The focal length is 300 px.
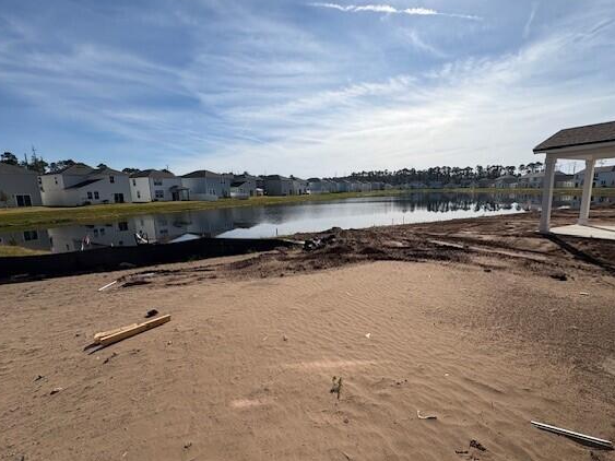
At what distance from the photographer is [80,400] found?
405 cm

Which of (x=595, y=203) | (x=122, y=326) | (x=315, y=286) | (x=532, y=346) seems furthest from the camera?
(x=595, y=203)

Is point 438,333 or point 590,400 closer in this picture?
point 590,400

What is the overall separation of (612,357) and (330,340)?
14.6ft

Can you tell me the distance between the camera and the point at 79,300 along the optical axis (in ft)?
28.3

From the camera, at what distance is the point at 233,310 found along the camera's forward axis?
6931 mm

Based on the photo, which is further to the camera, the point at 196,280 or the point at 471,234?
the point at 471,234

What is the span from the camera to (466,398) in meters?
3.67

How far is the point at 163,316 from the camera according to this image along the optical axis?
6.69 m

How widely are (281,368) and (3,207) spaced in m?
58.9

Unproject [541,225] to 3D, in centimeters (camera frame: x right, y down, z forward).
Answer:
(1176, -22, 1451)

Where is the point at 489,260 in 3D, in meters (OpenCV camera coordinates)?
(6.89, 1.15, 10.95)

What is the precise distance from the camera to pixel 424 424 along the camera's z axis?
3.29m

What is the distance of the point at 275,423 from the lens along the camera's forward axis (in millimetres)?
3394

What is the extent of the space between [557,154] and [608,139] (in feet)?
6.78

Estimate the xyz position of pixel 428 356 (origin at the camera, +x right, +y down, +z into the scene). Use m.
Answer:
(1.94, 2.02, 4.65)

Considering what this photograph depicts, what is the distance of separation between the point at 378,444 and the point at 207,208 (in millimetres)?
48328

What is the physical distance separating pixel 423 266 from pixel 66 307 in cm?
1082

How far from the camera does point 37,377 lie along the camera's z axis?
15.5ft

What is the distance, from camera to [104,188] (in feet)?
179

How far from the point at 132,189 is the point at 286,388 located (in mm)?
69063

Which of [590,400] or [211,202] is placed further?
[211,202]

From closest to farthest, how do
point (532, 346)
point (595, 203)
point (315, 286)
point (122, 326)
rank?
point (532, 346)
point (122, 326)
point (315, 286)
point (595, 203)
